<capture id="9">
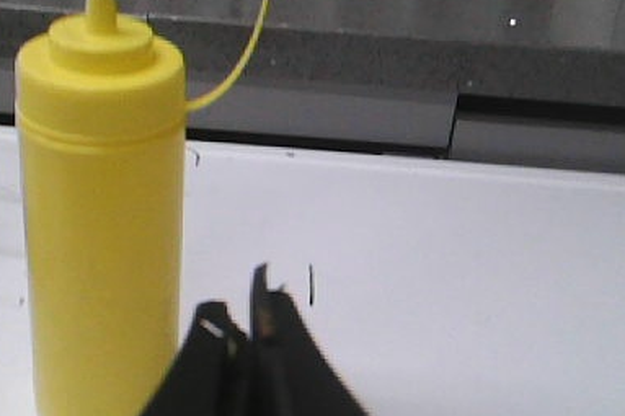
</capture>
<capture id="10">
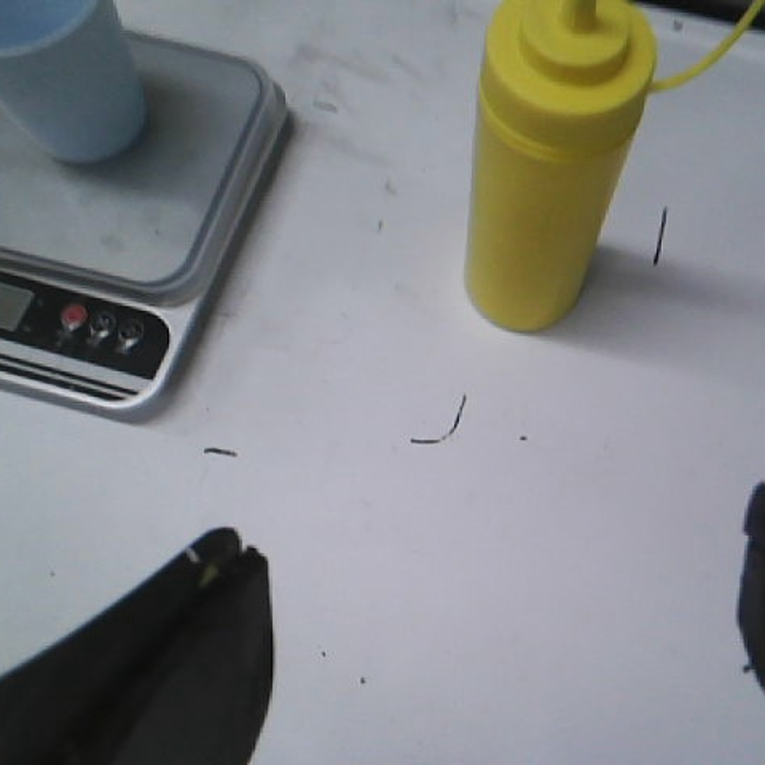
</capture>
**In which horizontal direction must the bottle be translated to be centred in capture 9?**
Right.

